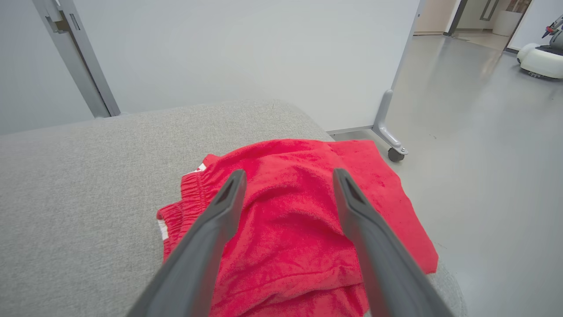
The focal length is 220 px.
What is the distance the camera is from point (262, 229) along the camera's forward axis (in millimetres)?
158

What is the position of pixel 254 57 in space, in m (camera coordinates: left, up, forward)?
(0.085, 0.305, 0.663)

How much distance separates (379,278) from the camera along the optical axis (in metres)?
0.061

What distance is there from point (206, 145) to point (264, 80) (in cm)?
47.5

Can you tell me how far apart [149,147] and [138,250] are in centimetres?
15.1

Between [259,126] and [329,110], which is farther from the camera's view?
[329,110]

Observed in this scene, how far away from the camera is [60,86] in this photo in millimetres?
547

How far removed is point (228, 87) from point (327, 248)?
64.2cm

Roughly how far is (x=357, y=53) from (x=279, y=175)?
0.727m

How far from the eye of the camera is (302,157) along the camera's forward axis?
0.633ft

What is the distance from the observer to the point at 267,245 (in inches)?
6.01

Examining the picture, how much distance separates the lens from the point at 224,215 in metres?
0.085

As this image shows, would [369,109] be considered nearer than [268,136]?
No

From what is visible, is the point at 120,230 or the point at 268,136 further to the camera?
the point at 268,136

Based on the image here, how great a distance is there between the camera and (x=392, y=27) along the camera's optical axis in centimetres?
71.4

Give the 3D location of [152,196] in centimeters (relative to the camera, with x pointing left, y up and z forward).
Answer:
(14.0, -4.1, 23.2)

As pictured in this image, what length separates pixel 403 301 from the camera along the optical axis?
5.4 cm
